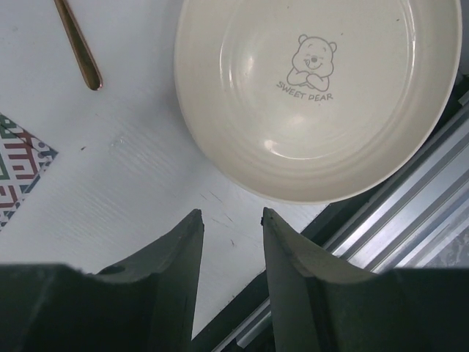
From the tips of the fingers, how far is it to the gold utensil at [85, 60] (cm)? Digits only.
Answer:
14.5
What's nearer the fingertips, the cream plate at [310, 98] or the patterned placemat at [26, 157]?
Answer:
cream plate
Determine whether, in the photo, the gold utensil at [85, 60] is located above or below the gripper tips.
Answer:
above
